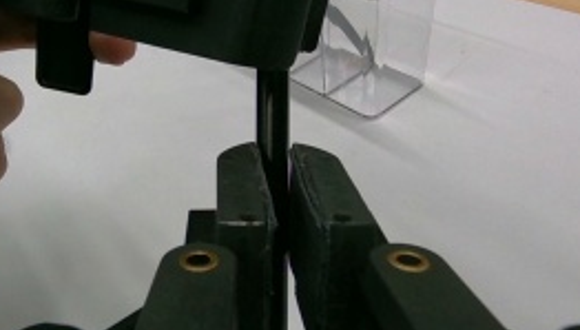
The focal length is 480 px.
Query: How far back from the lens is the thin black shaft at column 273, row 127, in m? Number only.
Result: 0.089
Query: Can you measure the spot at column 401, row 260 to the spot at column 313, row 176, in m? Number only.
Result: 0.022
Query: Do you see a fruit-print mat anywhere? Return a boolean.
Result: False
